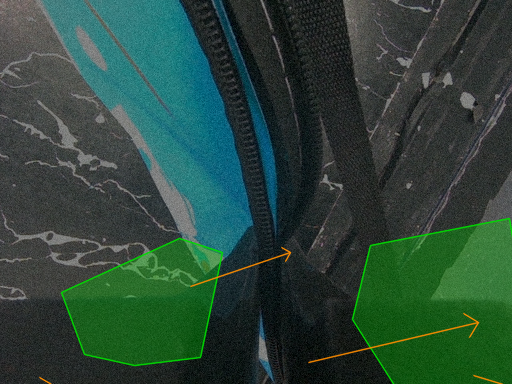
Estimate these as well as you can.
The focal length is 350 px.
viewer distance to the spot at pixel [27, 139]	10 inches
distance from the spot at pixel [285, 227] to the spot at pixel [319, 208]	7 inches
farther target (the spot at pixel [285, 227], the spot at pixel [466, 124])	the spot at pixel [466, 124]
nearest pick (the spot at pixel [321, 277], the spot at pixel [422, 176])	the spot at pixel [321, 277]
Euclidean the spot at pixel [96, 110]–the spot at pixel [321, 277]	8 inches
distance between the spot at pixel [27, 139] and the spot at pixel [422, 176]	13 inches
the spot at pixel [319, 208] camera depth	12 inches
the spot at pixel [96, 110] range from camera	10 inches
